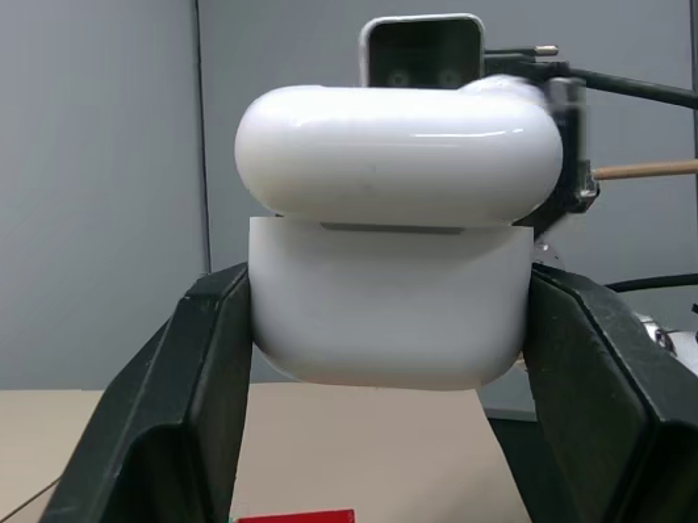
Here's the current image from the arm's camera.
- For this image, determine the depth of the spot at pixel (322, 325). In cm, please. No need to be exact.
= 9
- For this image, determine the depth of the white case located at (387, 292). In cm, please. No need to be exact.
= 9
- For this image, determine the depth of the spot at pixel (358, 121). In cm, please. No need to be exact.
= 7
- For this image, determine the depth of the spot at pixel (214, 319). In cm, please. No need to be exact.
= 8
